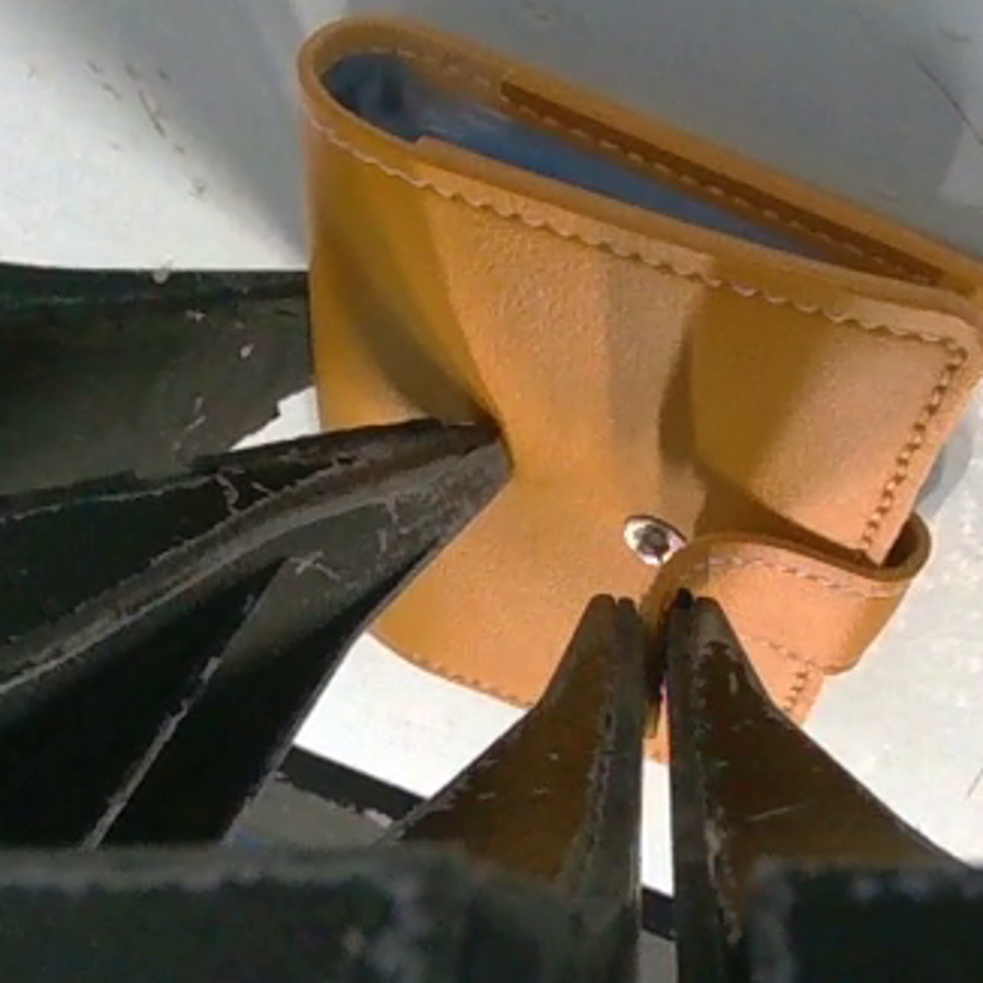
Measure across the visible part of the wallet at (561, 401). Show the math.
Actual span ≈ 7.8 cm
Opposite edges: (311, 299), (927, 552)
Apparent span = √((927 - 311)² + (552 - 299)²) = 666 px
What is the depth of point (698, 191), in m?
0.131
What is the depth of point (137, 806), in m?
0.142
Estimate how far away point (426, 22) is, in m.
0.134
